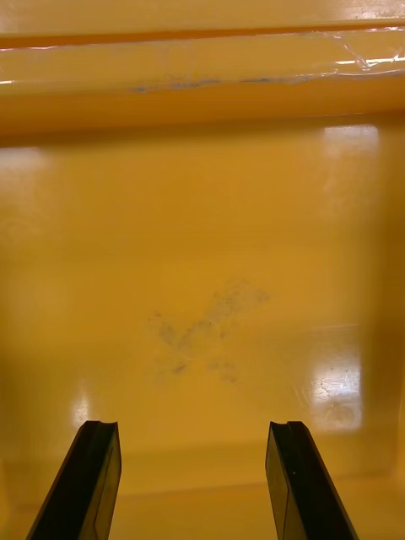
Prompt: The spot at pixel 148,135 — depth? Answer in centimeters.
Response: Approximately 19.1 cm.

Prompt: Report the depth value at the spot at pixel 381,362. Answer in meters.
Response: 0.240 m from the camera.

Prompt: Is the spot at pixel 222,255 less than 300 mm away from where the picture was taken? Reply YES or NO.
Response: YES.

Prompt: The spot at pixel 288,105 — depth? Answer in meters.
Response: Around 0.164 m.

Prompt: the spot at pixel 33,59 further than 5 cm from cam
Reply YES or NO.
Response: YES.

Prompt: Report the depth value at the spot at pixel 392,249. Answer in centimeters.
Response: Approximately 21.8 cm.

